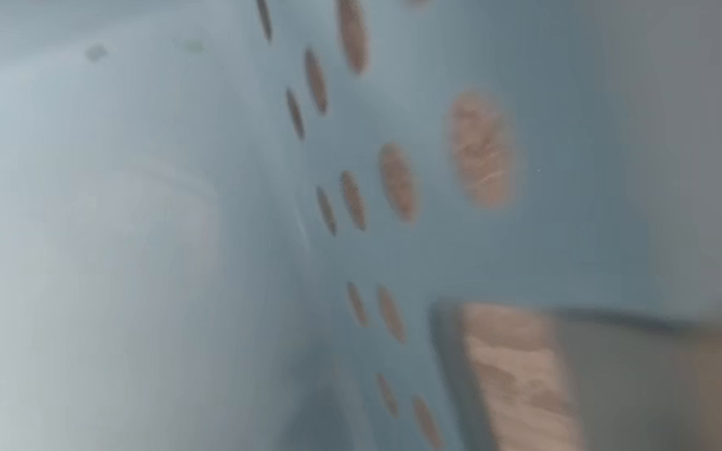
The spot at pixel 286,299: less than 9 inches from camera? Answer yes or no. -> yes
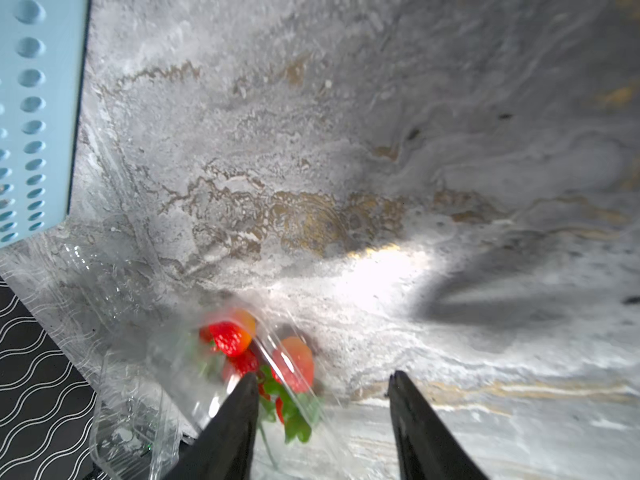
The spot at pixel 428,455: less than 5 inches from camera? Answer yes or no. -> yes
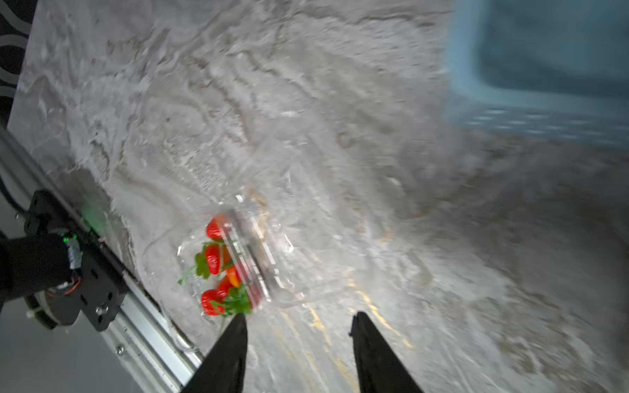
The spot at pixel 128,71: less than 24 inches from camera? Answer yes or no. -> yes
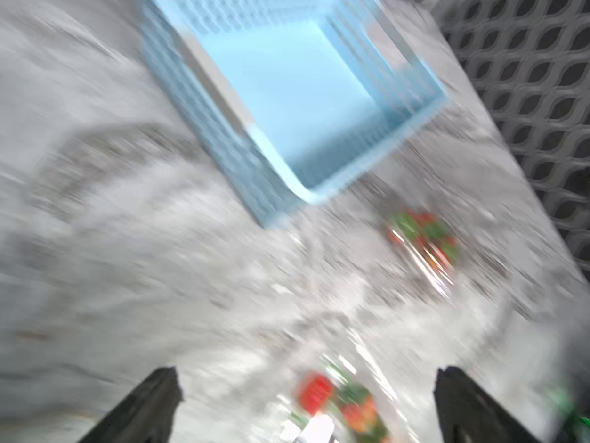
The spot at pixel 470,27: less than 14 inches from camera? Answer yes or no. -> no
